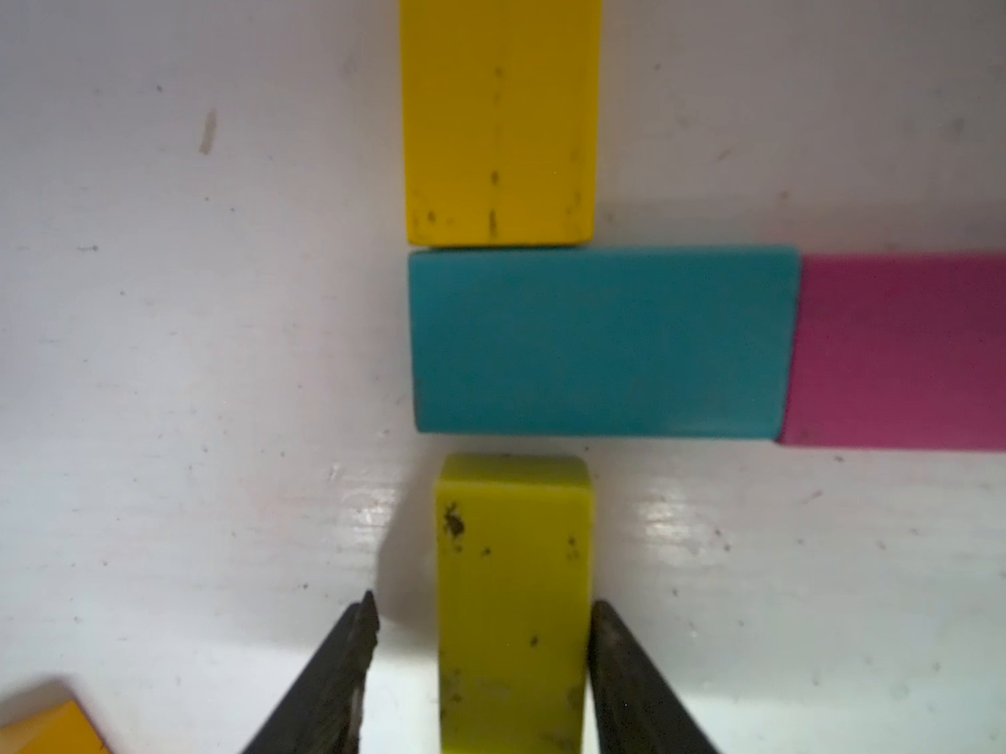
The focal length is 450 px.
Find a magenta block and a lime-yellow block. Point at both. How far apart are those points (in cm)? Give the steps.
Magenta block: at (954, 349), depth ≈ 6.9 cm
Lime-yellow block: at (512, 466), depth ≈ 8.7 cm
Offset across the image ≈ 6.9 cm
Depth offset = 8.7 − 6.9 = 1.8 cm
Total distance = √(offset across the image² + depth offset²) = √(6.9² + 1.8²) = 7.1 cm
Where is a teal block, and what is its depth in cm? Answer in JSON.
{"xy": [601, 339], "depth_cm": 7.3}
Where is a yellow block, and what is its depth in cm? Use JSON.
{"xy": [499, 110], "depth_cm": 6.9}
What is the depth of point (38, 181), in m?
0.090
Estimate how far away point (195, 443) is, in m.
0.099
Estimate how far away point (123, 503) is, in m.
0.103
